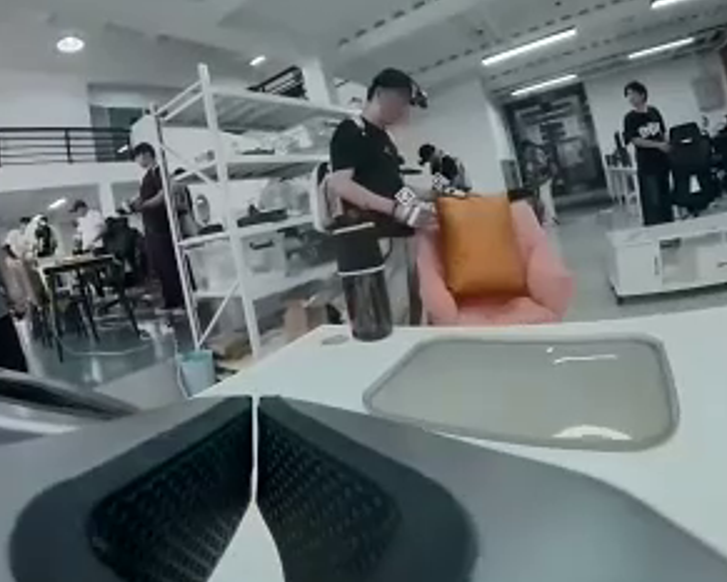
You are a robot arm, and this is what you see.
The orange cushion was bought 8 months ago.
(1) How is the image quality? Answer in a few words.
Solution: Slightly blurry, with muted colours
(2) Give the depth of the dish seen at [525, 388] relative to the camera. Give it in meters.
Solution: 0.50 m
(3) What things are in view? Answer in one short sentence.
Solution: A grey tray and a dark bottle on a white table, a pink chair with an orange cushion, white metal shelves, and several people.
(4) Depth to point [473, 98], please. Give it in meters.
Solution: 5.51 m
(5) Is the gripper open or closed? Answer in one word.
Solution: Closed
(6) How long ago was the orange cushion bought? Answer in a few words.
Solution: 8 months ago
